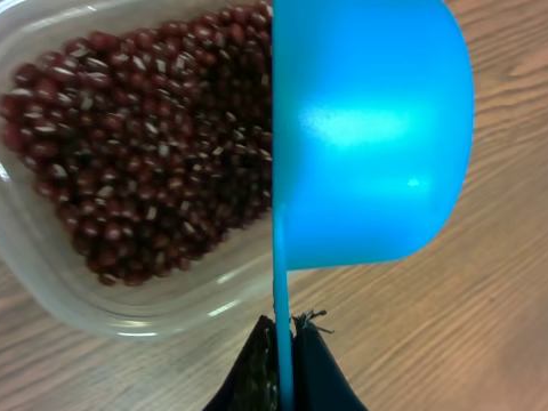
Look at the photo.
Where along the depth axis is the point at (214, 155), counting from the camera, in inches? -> Around 6.3 inches.
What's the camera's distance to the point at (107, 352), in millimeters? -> Around 195 millimeters.
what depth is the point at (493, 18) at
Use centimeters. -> Around 26.6 centimeters.
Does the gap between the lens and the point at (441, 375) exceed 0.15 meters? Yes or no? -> Yes.
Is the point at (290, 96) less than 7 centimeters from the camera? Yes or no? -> No.
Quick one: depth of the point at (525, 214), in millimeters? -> Around 326 millimeters.
